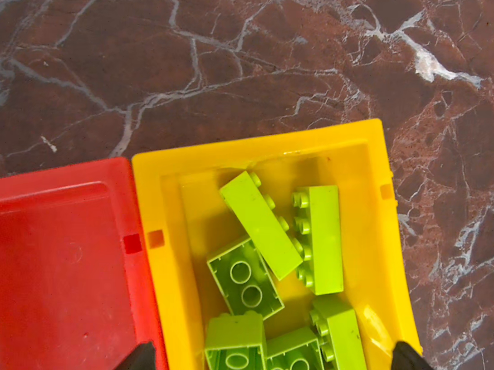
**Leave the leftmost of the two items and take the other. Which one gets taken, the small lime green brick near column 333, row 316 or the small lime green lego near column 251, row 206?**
The small lime green brick.

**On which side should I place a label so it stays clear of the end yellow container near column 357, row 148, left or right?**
Left.

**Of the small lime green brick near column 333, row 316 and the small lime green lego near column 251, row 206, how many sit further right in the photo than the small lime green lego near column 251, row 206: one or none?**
One.

